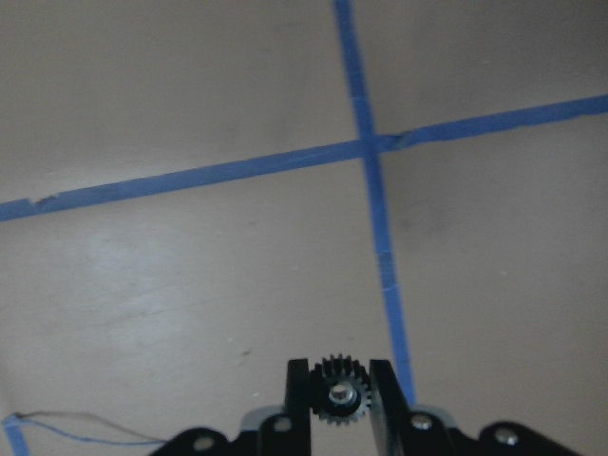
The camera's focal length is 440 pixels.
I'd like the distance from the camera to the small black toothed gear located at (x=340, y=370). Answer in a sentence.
The small black toothed gear located at (x=340, y=370) lies at roughly 0.145 m from the camera.

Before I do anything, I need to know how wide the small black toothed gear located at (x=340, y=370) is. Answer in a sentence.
A grasp on the small black toothed gear located at (x=340, y=370) requires a jaw opening of about 0.018 m.

